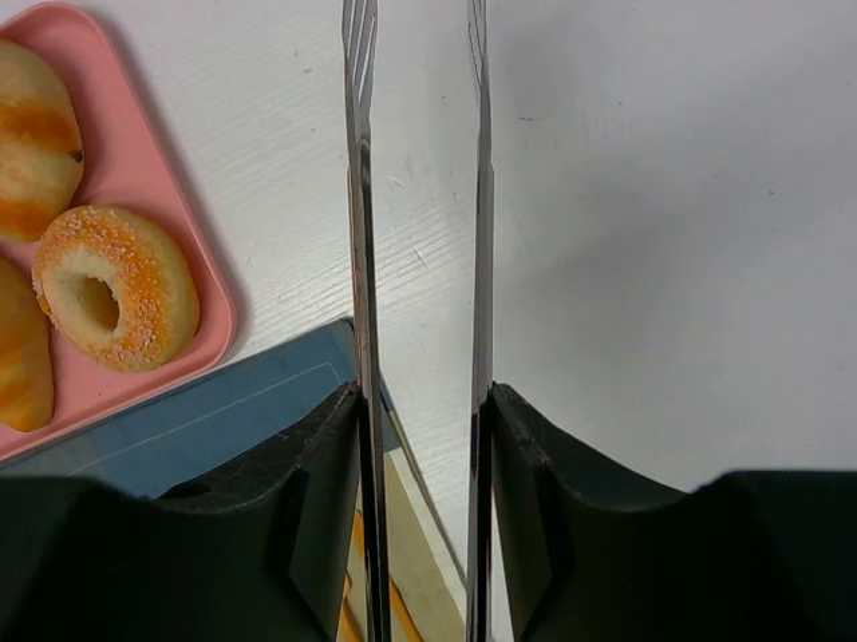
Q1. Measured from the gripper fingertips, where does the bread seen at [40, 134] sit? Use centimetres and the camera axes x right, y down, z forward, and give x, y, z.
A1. (-19.8, -11.6, 12.0)

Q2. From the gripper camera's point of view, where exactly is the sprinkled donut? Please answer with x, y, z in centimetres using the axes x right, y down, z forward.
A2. (-16.3, -2.3, 27.4)

